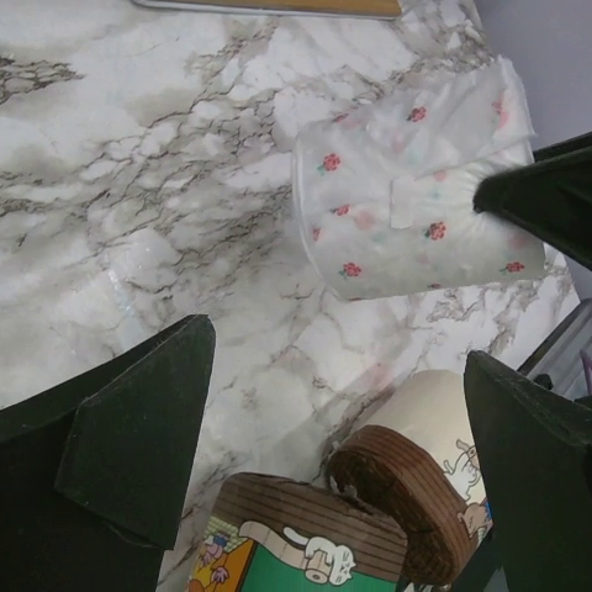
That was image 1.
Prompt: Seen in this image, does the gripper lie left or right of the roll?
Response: left

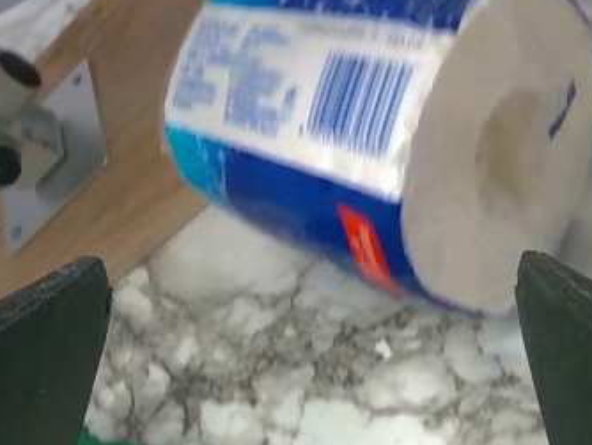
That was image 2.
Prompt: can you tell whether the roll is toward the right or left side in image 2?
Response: right

